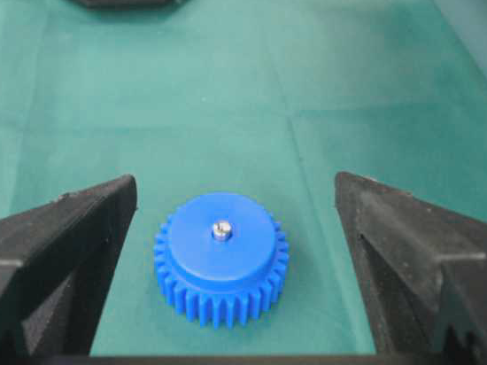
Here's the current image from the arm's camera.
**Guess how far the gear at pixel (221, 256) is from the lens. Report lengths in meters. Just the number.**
0.360

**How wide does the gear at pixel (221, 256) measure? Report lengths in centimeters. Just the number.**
8.7

